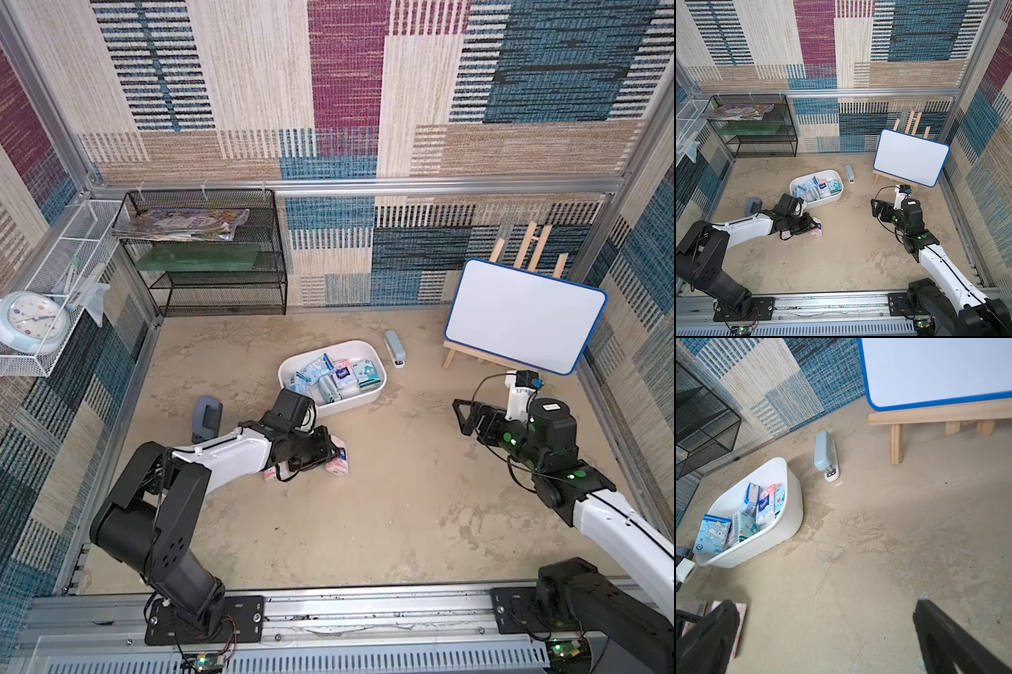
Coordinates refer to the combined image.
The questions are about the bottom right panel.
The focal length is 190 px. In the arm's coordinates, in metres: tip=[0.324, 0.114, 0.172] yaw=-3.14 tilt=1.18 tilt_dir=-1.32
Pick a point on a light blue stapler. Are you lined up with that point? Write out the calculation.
Light blue stapler: at (826, 457)
Going straight down, the gripper lands at: (902, 637)
Offset right in the picture: about -0.059 m
Offset up in the picture: about 0.244 m
Picture right, in the arm's axes = (cos(yaw), sin(yaw)) = (cos(-3.14), sin(-3.14)) = (-1.000, -0.002)
Picture up, in the arm's axes = (-sin(yaw), cos(yaw)) = (0.002, -1.000)
Move = offset right * picture right + offset up * picture up = -0.059 * (-1.000, -0.002) + 0.244 * (0.002, -1.000) = (0.059, -0.244) m
New position = tip + move = (0.324, 0.114) + (0.059, -0.244) = (0.383, -0.130) m
Distance to move = sqrt(0.059^2 + (-0.244)^2) = 0.251 m
Lined up (within 0.02 m)? 0.251 >= 0.02, so no
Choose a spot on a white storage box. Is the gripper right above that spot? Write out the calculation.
White storage box: at (793, 512)
Going straight down, the gripper lands at: (902, 637)
Offset right in the picture: about -0.137 m
Offset up in the picture: about 0.172 m
Picture right, in the arm's axes = (cos(yaw), sin(yaw)) = (cos(-3.14), sin(-3.14)) = (-1.000, -0.002)
Picture up, in the arm's axes = (-sin(yaw), cos(yaw)) = (0.002, -1.000)
Move = offset right * picture right + offset up * picture up = -0.137 * (-1.000, -0.002) + 0.172 * (0.002, -1.000) = (0.137, -0.172) m
New position = tip + move = (0.324, 0.114) + (0.137, -0.172) = (0.461, -0.058) m
Distance to move = sqrt(0.137^2 + (-0.172)^2) = 0.220 m
Lined up (within 0.02 m)? 0.220 >= 0.02, so no
